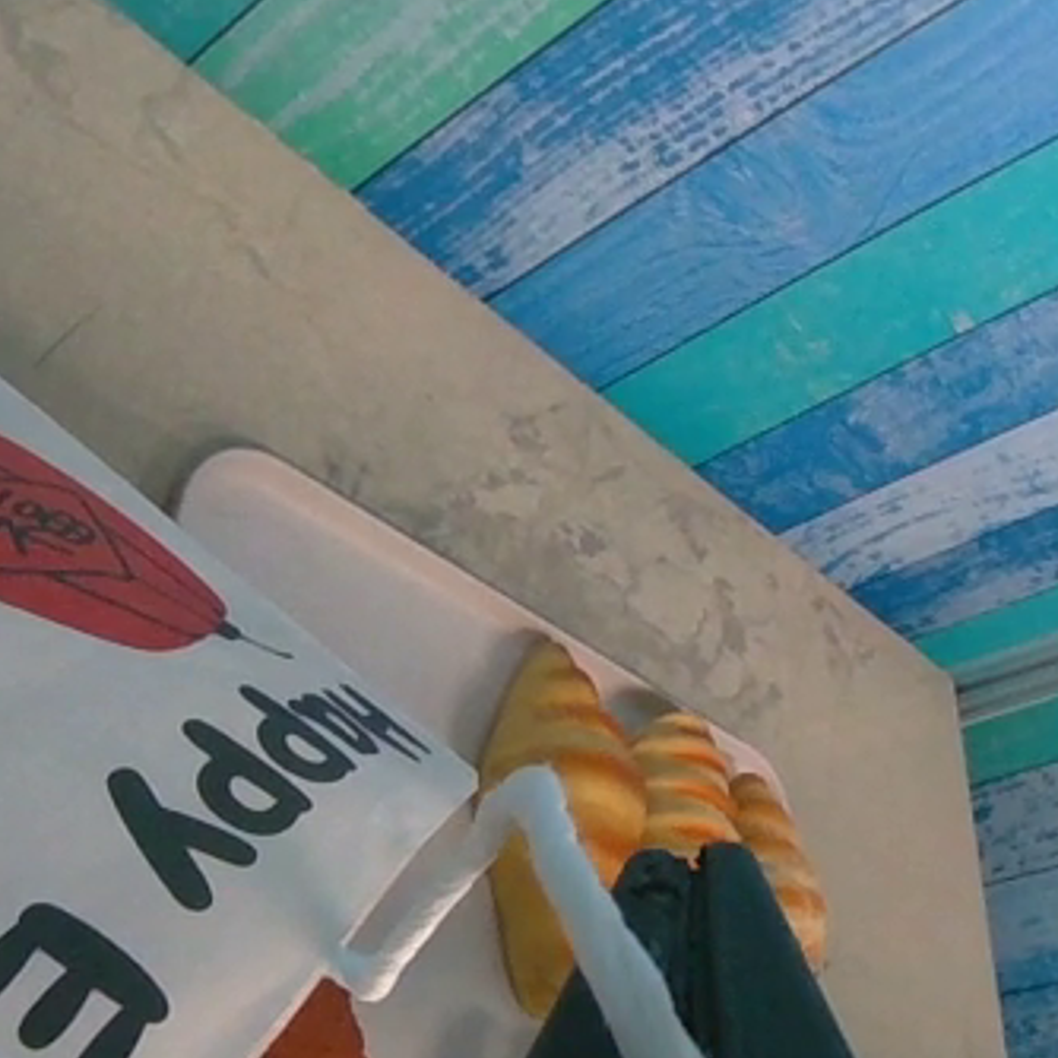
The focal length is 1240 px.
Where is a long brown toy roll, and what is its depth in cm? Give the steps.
Location: (755, 812)
Edges: (738, 776), (825, 938)
Size in pixels = √((825 - 738)² + (938 - 776)²) = 184 px
Physical size ≈ 8.8 cm
Depth = focal length · physical size / size in pixels = 1240 · 8.8 / 184 = 59.3 cm
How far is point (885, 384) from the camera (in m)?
0.739
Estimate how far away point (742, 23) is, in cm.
54.8
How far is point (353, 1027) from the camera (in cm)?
37.0
